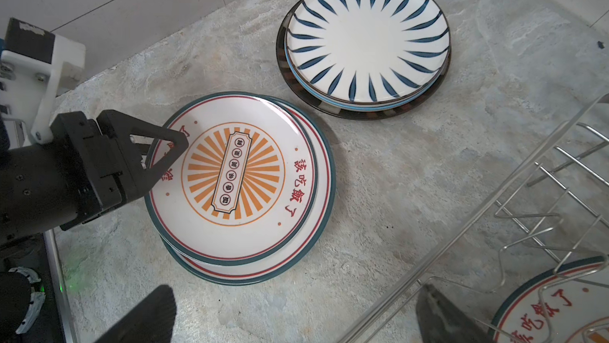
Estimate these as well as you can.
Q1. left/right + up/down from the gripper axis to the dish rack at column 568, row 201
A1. 29.2cm right / 7.9cm down

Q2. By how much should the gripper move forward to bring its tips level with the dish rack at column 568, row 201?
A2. 16.0cm

